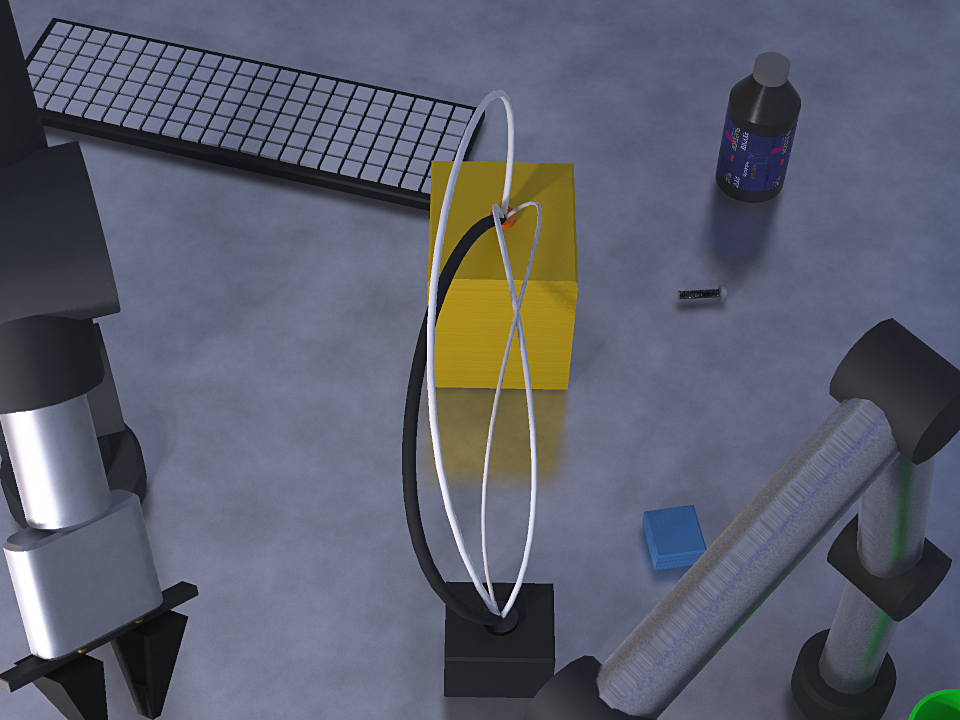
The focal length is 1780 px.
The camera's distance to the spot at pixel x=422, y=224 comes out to 1.6 m.
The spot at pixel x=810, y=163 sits 1.6 m from the camera.
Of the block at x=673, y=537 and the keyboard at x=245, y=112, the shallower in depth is the block.
